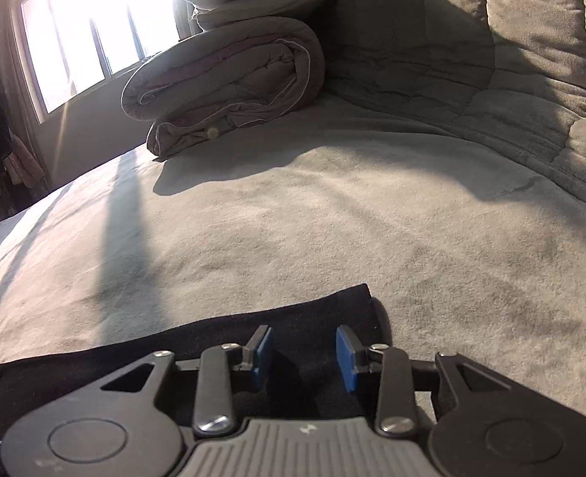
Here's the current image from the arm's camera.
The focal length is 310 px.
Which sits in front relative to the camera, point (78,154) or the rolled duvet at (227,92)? The rolled duvet at (227,92)
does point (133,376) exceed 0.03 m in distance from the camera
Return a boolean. True
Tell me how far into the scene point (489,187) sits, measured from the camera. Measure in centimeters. 20.1 cm
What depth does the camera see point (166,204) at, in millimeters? 405 mm
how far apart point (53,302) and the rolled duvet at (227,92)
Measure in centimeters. 60.5 cm
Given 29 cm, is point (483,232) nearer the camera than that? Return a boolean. True
